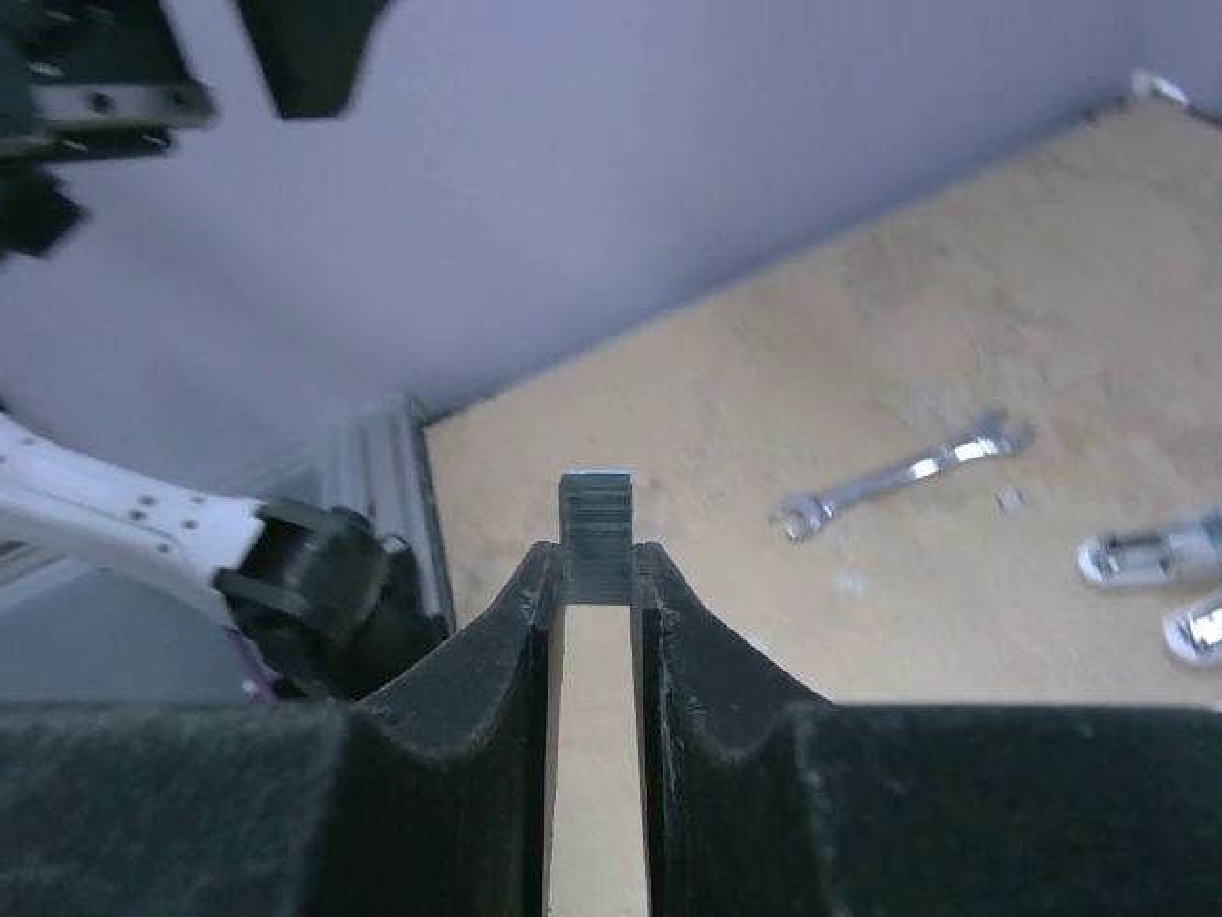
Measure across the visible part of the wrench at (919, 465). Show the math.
Physical span ~ 16.6 cm
Edges: (781, 521), (1022, 424)
Span in pixels = sqrt((1022 - 781)**2 + (521 - 424)**2) = 260 px
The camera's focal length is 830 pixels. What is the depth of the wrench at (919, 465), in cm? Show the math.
Depth = focal length * physical span / span in pixels = 830 * 16.6 / 260 = 53.0 cm
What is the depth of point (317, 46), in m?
0.203
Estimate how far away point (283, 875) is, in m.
0.030
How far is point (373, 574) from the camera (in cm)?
48.7
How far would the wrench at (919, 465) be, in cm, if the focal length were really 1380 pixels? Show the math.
Depth = focal length * physical span / span in pixels = 1380 * 16.6 / 260 = 88.1 cm
